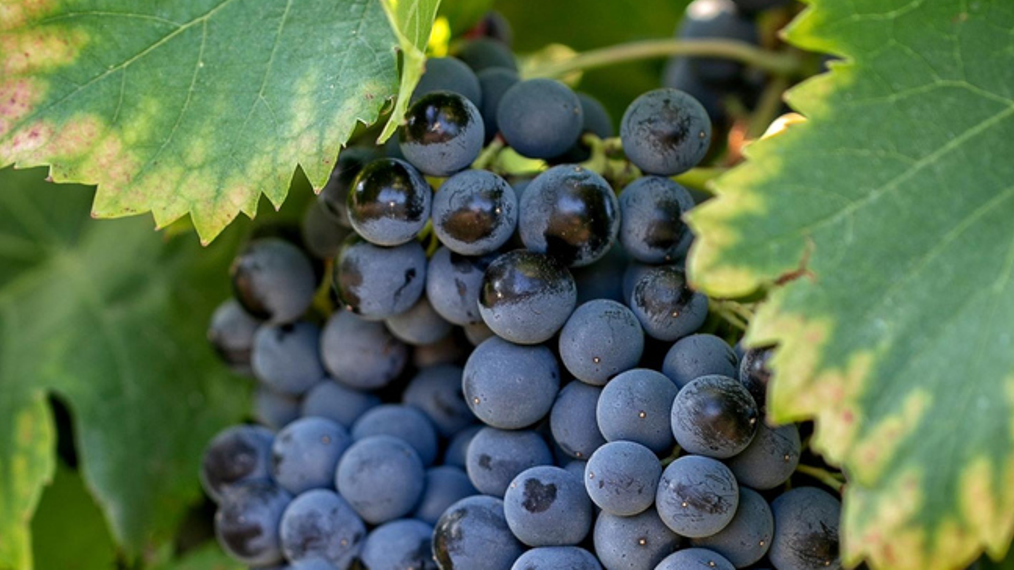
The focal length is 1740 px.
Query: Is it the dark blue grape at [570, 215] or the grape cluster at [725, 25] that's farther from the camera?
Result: grape cluster
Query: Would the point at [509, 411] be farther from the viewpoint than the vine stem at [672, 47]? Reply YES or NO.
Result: NO
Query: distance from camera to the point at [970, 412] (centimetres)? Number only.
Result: 23.9
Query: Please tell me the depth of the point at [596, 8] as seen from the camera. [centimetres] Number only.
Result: 42.7
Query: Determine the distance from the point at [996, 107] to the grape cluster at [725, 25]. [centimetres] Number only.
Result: 10.3
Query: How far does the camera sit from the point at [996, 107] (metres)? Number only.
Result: 0.254
